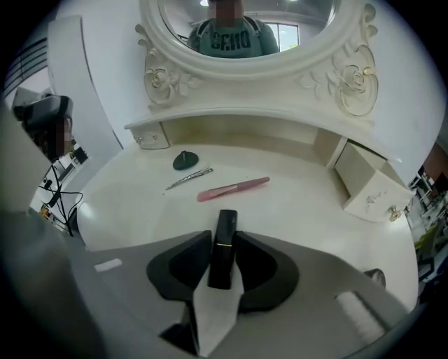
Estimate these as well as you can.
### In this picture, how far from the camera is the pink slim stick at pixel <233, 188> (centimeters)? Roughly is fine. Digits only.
15

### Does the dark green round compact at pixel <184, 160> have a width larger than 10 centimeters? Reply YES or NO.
NO

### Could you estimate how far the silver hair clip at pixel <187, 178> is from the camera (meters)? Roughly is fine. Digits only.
0.18

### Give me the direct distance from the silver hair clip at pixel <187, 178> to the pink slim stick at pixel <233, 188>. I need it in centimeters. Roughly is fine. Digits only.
9

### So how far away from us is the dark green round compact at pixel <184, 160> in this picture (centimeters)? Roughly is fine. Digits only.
20

